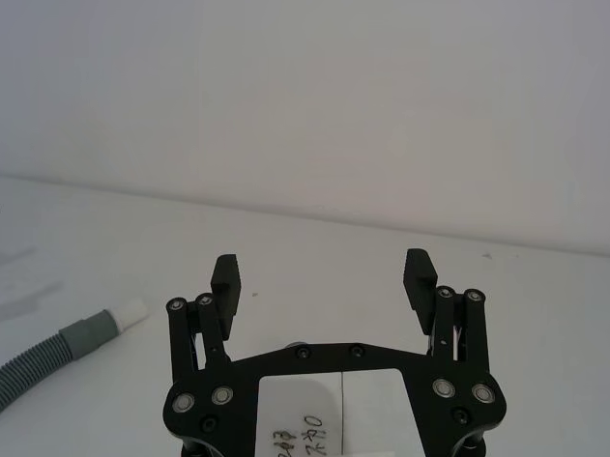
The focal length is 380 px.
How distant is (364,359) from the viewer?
0.119 meters

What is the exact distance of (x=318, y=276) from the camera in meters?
0.387

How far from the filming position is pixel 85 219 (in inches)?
17.84

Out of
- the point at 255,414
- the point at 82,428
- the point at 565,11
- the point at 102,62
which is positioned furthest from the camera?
the point at 102,62

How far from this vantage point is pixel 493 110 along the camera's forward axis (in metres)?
0.388

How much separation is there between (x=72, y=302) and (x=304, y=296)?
210mm

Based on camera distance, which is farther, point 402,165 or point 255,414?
point 402,165

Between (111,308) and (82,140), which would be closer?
(111,308)

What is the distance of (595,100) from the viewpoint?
36.7 cm

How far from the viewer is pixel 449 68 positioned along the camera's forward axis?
0.373 meters

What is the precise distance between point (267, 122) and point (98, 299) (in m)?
0.256

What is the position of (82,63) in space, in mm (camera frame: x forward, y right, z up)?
(440, -259, 193)

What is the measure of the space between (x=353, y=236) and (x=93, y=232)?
0.983 feet

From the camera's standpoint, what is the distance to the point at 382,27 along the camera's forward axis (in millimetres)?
364

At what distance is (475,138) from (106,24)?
16.49 inches

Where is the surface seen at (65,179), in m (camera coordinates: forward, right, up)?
(0.539, -0.341, 0.070)

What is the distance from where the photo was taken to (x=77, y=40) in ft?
1.396

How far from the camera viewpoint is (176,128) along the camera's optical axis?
467 mm

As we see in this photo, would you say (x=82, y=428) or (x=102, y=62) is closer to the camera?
(x=82, y=428)

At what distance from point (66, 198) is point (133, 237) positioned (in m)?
0.141

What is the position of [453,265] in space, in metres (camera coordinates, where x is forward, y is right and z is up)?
(0.410, 0.161, -0.040)

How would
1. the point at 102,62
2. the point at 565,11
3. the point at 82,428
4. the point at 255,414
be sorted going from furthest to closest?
the point at 102,62 → the point at 565,11 → the point at 82,428 → the point at 255,414

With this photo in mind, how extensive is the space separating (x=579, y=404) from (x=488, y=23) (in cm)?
33.0
